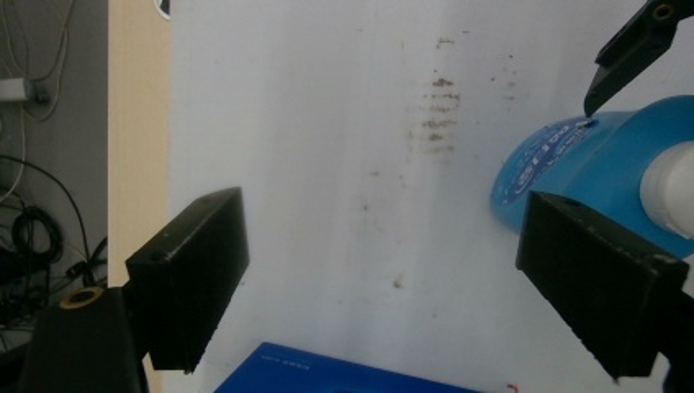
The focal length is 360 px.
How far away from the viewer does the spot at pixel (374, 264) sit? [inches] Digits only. 12.8
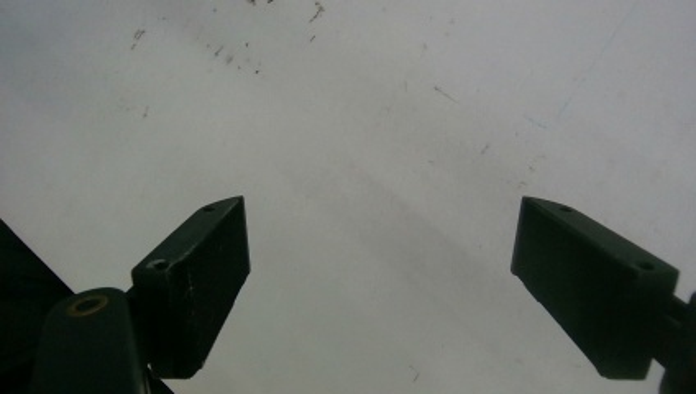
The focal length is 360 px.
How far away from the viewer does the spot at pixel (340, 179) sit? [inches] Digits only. 8.2
